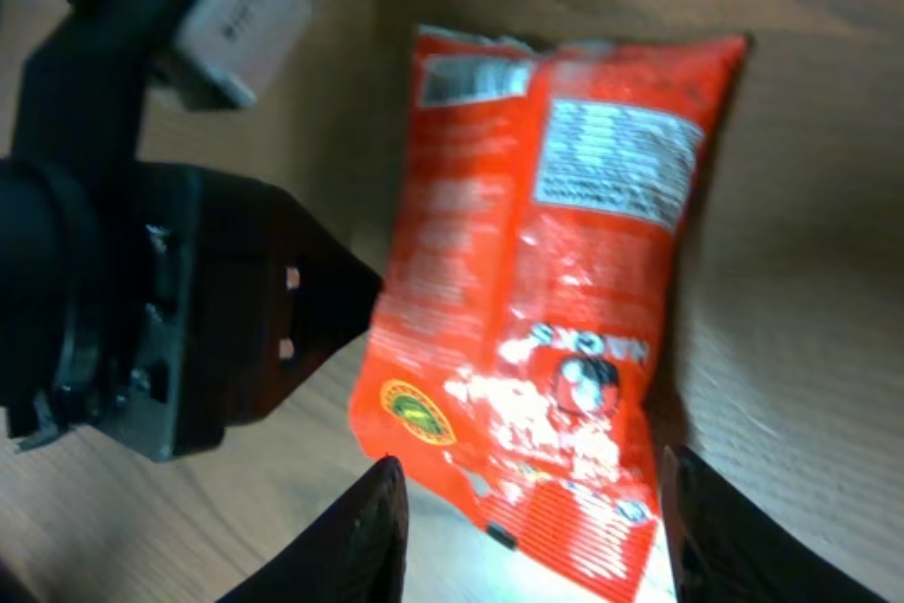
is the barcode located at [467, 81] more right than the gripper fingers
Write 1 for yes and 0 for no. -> 0
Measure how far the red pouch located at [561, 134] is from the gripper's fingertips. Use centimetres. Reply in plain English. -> From the end effector fingertips to the red pouch located at [561, 134] it is 9.9 centimetres.
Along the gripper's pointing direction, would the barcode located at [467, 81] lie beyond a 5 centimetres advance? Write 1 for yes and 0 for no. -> 1
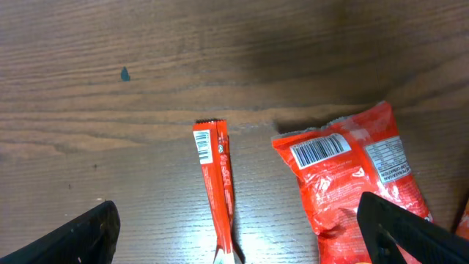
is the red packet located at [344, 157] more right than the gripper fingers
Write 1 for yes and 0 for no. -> 1
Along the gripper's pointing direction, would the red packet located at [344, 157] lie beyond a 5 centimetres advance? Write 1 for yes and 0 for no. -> 1
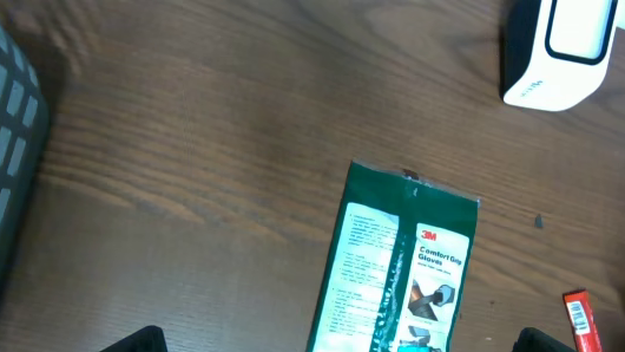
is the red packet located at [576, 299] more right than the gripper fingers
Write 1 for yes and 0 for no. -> 1
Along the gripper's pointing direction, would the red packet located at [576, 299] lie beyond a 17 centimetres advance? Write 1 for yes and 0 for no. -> 1
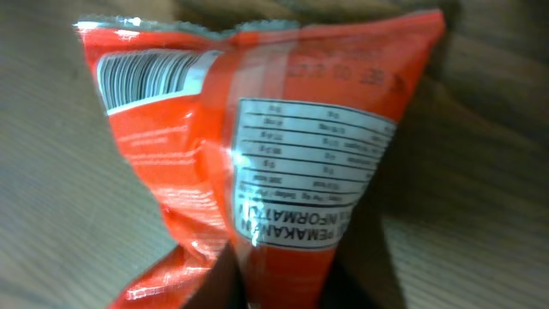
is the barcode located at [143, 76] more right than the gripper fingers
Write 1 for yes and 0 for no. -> 0
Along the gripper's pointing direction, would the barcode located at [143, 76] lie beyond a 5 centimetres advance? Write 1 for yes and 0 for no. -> 0
